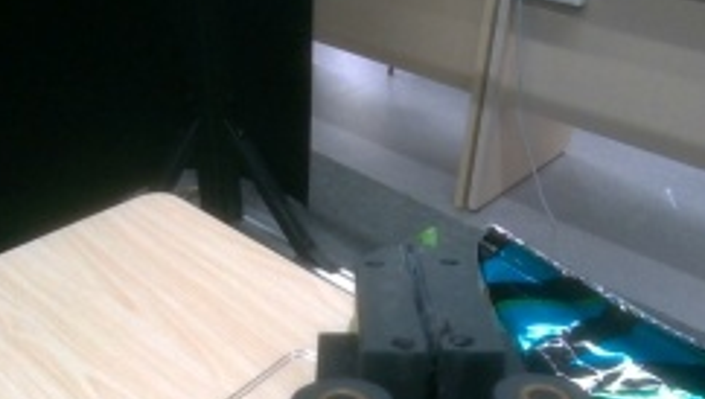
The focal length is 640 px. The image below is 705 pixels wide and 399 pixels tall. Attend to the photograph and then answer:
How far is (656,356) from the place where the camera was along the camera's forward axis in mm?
133

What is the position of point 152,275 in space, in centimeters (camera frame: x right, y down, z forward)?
(-14.3, 5.5, 45.0)

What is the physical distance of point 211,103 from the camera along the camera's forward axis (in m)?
1.400

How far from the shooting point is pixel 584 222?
1689 mm

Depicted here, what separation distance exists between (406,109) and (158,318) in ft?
6.305

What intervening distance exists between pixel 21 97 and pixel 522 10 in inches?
39.98

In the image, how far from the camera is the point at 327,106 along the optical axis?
2.278 metres

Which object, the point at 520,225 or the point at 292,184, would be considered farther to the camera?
the point at 520,225

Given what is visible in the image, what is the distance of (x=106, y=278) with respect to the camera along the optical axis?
445mm

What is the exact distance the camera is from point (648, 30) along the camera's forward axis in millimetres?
1232

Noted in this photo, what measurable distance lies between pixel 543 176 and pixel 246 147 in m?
0.938

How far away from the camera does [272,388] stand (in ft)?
1.182

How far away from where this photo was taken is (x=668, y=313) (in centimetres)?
138.8

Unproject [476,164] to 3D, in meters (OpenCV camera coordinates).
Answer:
(0.314, -0.087, 1.631)

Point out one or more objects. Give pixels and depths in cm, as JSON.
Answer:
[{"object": "shiny blue packet", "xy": [668, 391], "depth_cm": 12.8}]

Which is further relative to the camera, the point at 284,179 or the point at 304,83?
the point at 284,179

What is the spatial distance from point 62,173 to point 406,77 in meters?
1.538

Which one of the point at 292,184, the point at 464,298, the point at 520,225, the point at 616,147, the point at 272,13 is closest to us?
the point at 464,298
